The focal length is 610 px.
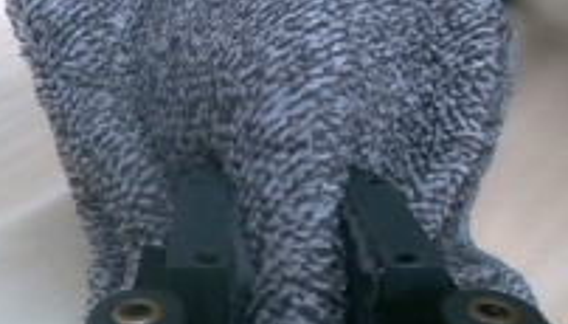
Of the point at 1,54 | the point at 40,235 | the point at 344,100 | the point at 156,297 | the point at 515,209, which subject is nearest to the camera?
the point at 156,297

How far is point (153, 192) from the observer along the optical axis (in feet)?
0.32

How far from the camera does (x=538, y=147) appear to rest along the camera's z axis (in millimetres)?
237

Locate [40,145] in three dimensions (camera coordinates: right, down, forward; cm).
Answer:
(-7.5, -0.5, 18.1)

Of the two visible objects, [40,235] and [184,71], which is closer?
[184,71]

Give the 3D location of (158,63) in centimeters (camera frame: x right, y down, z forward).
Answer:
(-2.2, -1.7, 10.5)

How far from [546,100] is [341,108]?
186 millimetres

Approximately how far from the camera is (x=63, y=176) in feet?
0.58

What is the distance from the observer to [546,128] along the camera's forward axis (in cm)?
24.4

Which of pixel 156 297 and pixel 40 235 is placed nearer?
pixel 156 297

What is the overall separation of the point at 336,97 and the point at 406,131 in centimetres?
1.4

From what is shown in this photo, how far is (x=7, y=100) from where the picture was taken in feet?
0.61

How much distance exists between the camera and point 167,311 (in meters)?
0.07

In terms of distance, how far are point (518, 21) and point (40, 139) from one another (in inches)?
8.10

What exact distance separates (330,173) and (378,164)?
1.1 cm

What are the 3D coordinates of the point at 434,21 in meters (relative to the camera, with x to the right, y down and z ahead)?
(0.025, -0.024, 0.106)

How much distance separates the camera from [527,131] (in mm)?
240

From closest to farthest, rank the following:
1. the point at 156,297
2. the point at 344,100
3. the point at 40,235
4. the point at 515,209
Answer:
1. the point at 156,297
2. the point at 344,100
3. the point at 40,235
4. the point at 515,209

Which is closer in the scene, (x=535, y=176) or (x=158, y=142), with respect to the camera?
(x=158, y=142)

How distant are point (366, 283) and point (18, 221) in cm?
12.5

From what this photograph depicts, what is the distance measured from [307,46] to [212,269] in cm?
4.2

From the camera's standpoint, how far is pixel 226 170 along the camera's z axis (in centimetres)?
9.3

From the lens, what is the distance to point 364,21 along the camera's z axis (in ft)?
0.33
